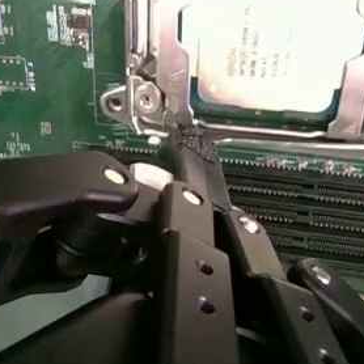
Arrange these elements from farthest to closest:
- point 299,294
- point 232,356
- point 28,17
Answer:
point 28,17, point 299,294, point 232,356

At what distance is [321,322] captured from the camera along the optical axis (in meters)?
0.099

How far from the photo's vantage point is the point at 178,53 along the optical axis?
0.493 ft

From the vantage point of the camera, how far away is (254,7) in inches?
5.50

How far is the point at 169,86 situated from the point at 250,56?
0.026 meters

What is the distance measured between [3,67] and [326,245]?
0.124 meters

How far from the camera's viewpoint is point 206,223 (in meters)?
0.116

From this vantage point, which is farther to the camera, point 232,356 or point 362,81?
point 362,81

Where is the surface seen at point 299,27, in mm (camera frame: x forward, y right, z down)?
(140, 31, -41)

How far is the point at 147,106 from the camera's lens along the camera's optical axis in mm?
162

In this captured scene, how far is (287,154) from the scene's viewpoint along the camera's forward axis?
0.547ft

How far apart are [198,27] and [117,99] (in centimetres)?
3.9

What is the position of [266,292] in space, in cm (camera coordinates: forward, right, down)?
(10.3, 1.7, 2.2)

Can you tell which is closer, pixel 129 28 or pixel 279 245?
pixel 129 28

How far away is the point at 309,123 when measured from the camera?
0.157 meters

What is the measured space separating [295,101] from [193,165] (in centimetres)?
3.6

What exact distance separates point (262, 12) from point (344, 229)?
0.255 feet

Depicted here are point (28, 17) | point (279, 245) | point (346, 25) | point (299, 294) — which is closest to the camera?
point (299, 294)

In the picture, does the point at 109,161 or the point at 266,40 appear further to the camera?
the point at 266,40

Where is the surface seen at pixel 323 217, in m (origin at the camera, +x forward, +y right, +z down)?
(0.175, 0.047, 0.012)

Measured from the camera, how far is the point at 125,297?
0.091 meters

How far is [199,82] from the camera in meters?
0.153
